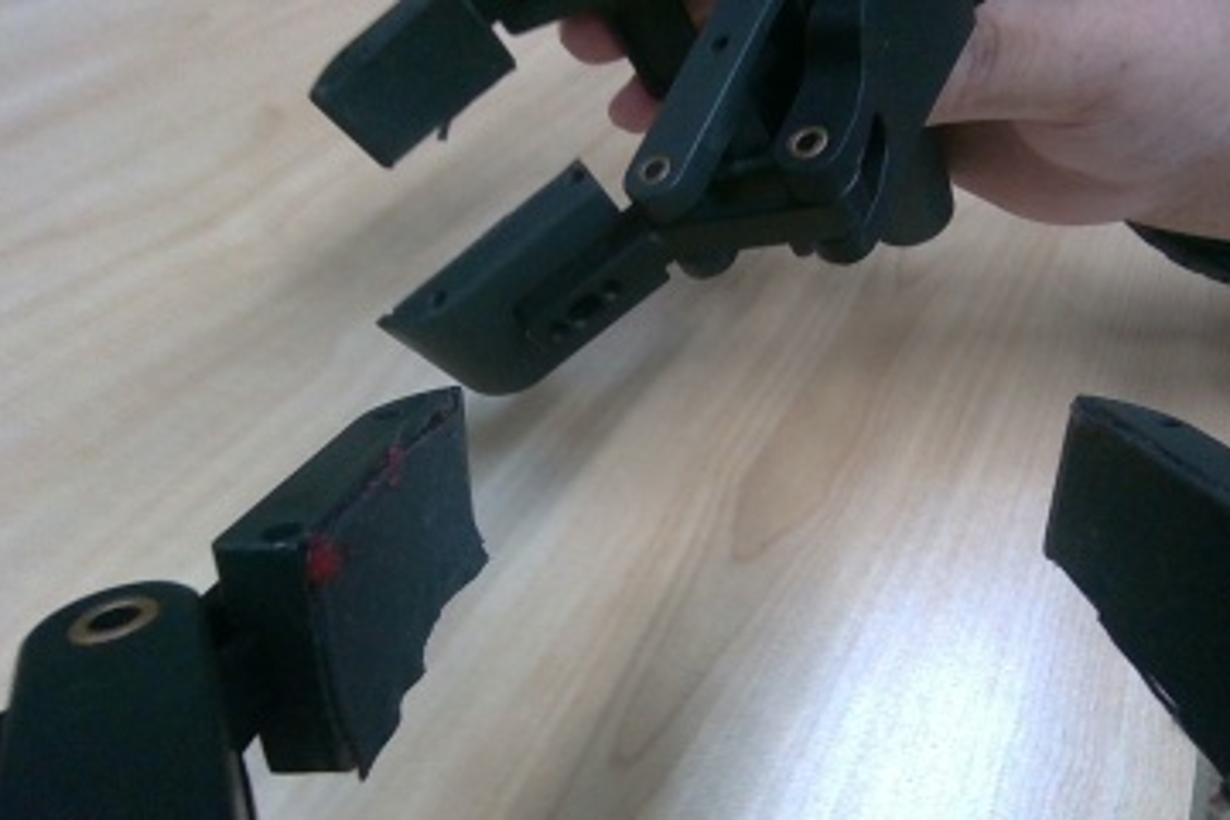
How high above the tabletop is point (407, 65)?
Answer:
8.1 centimeters
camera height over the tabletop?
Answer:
18.1 centimeters
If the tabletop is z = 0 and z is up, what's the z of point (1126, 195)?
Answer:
7.5 centimeters
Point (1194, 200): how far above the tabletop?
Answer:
7.6 centimeters
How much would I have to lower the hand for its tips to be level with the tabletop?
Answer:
8.6 centimeters
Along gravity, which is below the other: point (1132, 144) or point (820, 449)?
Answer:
point (820, 449)
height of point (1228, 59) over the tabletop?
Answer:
11.1 centimeters
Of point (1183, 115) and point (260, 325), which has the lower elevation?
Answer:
point (260, 325)
